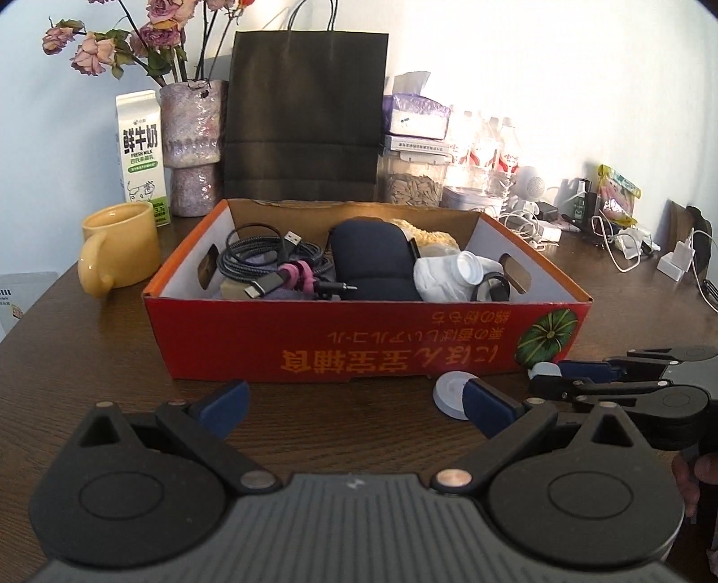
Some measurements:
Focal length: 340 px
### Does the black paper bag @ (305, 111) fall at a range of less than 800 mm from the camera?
Yep

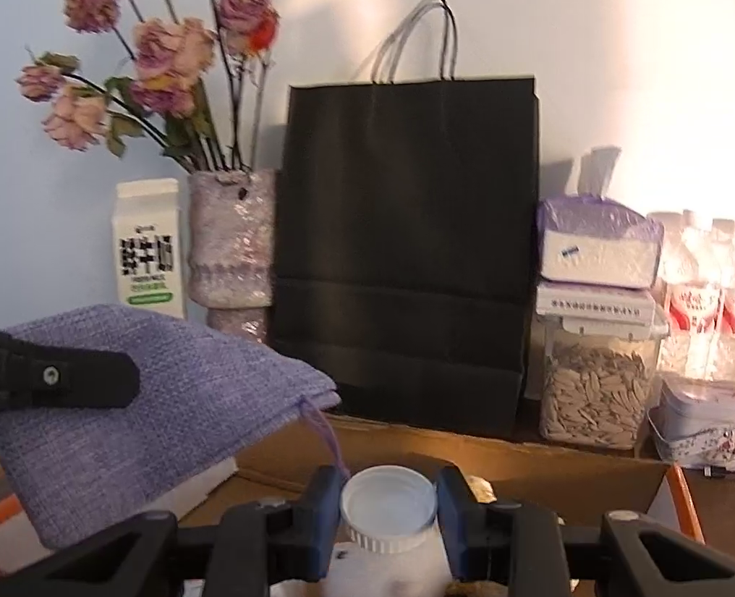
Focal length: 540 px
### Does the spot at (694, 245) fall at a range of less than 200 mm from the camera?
Nope

